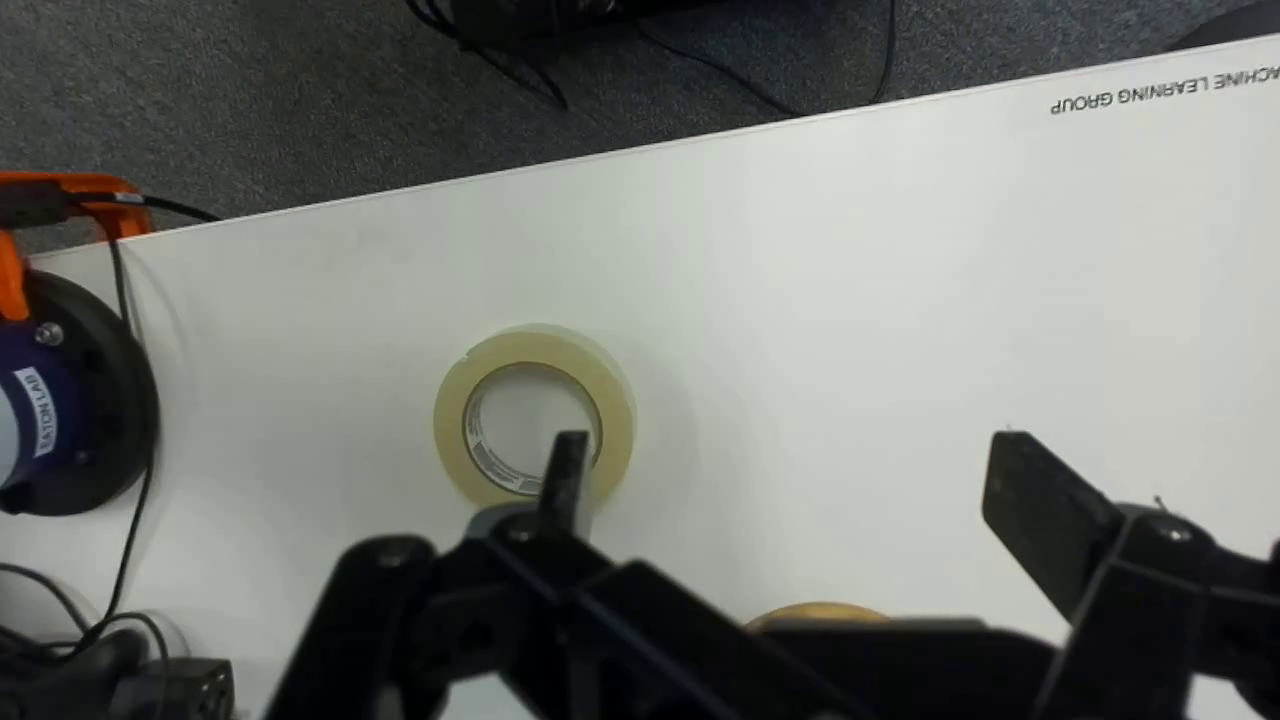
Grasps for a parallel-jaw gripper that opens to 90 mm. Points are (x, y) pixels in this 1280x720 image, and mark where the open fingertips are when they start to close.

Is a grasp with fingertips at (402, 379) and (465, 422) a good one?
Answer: No

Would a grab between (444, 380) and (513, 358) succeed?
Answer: No

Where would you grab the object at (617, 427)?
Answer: [[447, 347], [510, 391]]

